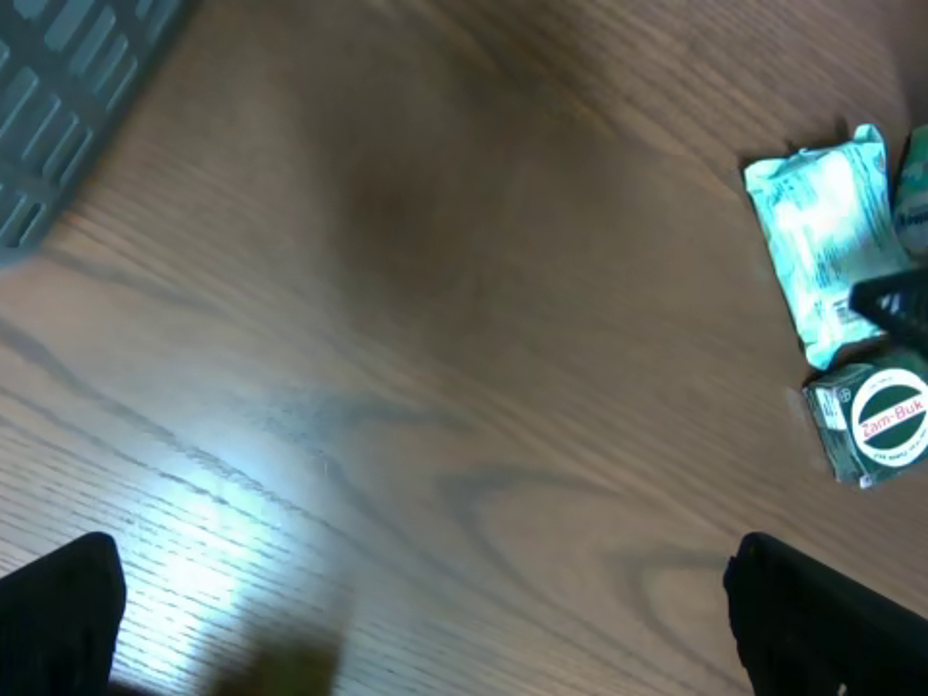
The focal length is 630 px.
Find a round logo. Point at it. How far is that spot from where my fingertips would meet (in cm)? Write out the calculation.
Where the fingertips would meet: at (415, 571), depth ≈ 9.5 cm
Round logo: at (894, 399), depth ≈ 35.5 cm
Forward = object depth − fingertip depth = 35.5 − 9.5 = 26.0 cm
Right of the fingertips ≈ 27.1 cm
Down from the fingertips ≈ -0.5 cm
Straight-line distance = √(forward² + right² + down²) = √(26.0² + 27.1² + (-0.5)²) = 37.6 cm
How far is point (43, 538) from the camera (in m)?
0.312
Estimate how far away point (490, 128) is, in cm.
34.2
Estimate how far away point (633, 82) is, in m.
0.353
